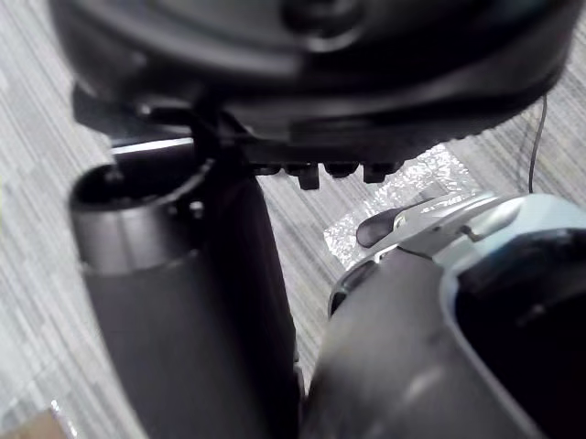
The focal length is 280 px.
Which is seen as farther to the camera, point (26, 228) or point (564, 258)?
point (26, 228)

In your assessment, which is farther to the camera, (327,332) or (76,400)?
(76,400)

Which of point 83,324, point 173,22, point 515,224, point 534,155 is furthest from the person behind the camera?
point 83,324

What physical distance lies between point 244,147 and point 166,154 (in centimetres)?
1.7

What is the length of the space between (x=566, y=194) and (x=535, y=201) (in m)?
0.70

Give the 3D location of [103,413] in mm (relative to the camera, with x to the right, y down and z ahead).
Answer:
(-615, 597, 876)

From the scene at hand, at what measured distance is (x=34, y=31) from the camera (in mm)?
770

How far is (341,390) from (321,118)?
61 millimetres

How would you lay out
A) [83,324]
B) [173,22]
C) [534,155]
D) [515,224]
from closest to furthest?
[173,22]
[515,224]
[534,155]
[83,324]

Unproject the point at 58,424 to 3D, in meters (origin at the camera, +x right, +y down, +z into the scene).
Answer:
(-0.715, 0.595, 0.812)

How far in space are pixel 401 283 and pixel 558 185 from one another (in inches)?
28.42

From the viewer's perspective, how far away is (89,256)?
4.7 cm

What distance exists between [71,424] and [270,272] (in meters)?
1.19

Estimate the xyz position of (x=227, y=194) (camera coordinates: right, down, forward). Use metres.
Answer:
(-0.015, -0.006, 0.058)

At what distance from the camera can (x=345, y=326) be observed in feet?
0.25

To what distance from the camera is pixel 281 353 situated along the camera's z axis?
0.07m

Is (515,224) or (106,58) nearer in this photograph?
(106,58)

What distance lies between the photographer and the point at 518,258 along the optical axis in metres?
0.06

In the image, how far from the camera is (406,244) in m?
0.11

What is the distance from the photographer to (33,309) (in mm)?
893

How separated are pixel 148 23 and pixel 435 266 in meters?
0.08

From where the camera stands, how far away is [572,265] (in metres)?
0.06

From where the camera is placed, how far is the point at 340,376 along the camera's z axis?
0.06 m
